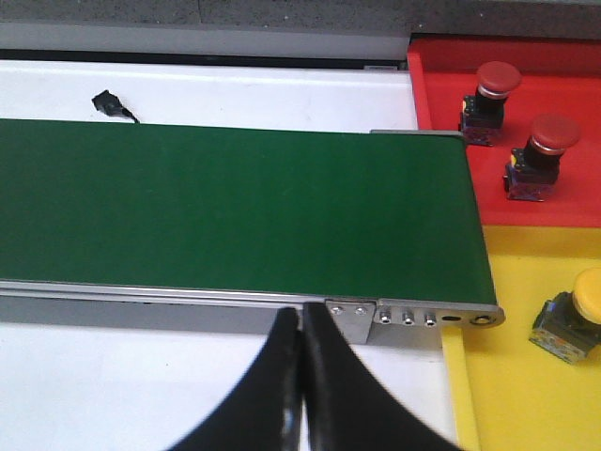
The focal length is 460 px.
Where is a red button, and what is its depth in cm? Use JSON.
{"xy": [500, 77], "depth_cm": 41.0}
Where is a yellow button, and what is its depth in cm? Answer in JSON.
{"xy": [587, 287], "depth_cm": 29.0}
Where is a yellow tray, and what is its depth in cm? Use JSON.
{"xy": [520, 398], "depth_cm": 32.2}
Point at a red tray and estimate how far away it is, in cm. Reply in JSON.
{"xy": [560, 70], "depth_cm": 51.6}
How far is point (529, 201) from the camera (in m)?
0.42
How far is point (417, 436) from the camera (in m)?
0.06
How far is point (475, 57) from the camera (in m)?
0.51
